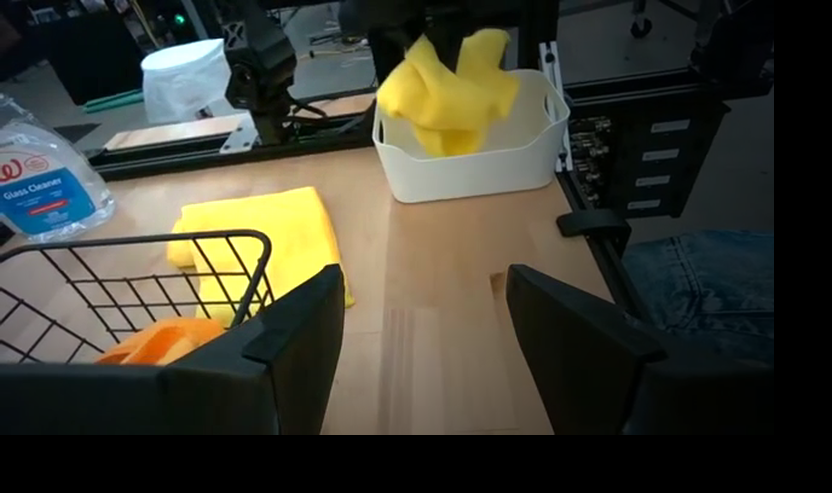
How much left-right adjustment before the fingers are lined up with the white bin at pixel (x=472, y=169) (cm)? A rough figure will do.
7 right
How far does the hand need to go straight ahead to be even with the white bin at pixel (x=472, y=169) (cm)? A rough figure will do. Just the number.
30
